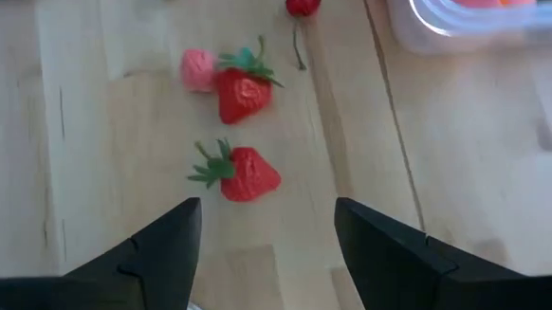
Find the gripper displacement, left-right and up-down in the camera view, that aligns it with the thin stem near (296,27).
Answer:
Roughly 20 mm right and 65 mm up.
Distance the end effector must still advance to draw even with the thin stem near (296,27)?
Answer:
I'd say 118 mm.
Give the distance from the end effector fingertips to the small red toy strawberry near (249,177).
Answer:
It measures 57 mm.
